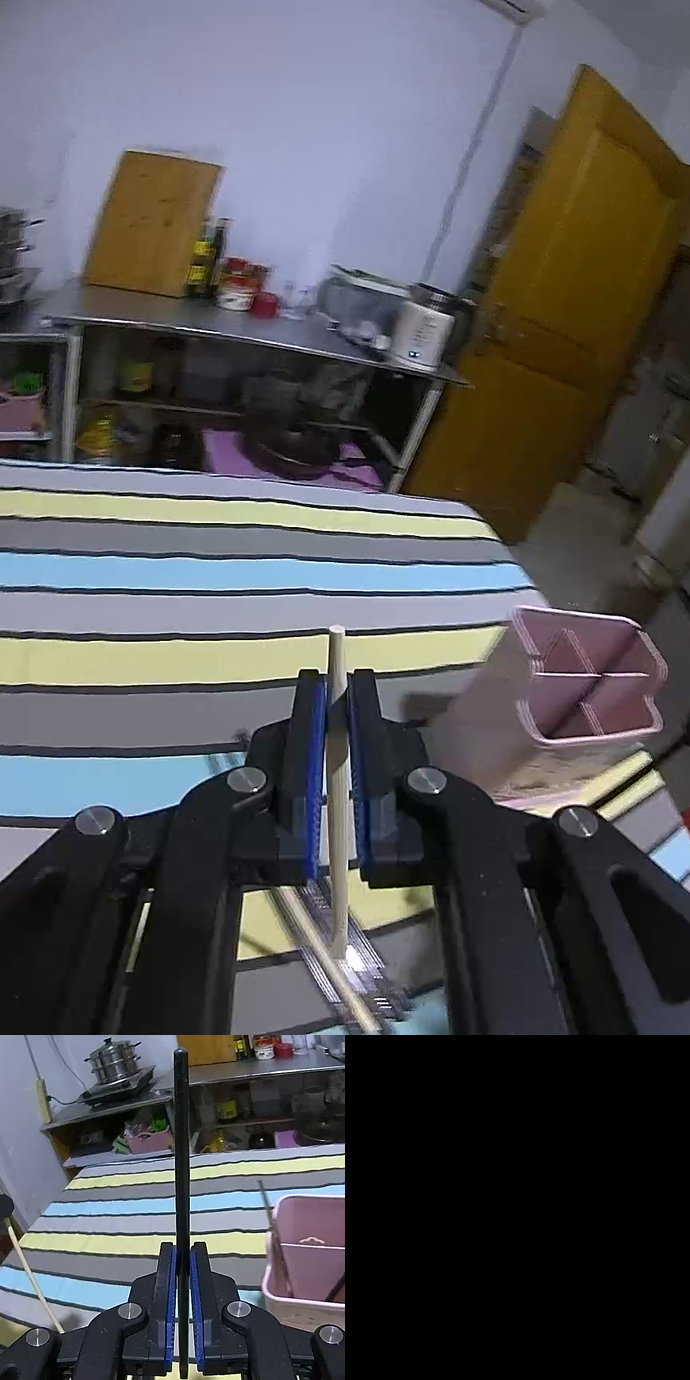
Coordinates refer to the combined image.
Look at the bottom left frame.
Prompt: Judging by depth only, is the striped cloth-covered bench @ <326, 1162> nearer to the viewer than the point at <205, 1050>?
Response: Yes

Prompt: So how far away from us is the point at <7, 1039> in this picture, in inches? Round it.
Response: 45 inches

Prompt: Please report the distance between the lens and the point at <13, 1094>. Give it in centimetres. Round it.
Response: 124 centimetres

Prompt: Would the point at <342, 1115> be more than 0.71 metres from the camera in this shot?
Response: Yes

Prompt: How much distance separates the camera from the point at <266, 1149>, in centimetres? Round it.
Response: 61 centimetres

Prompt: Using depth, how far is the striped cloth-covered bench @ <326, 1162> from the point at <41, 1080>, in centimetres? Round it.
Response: 142 centimetres

